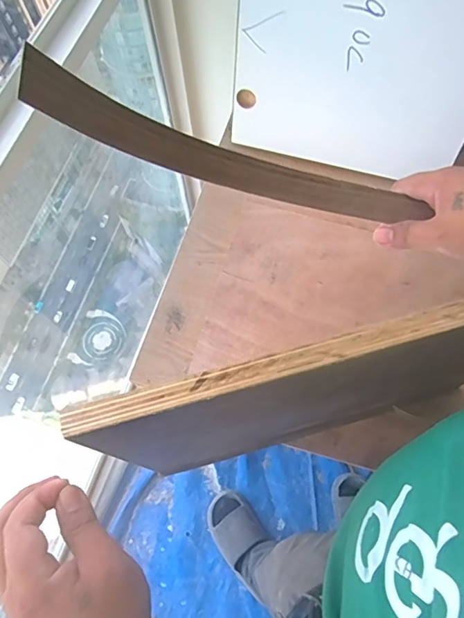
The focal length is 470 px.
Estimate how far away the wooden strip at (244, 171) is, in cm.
34.8
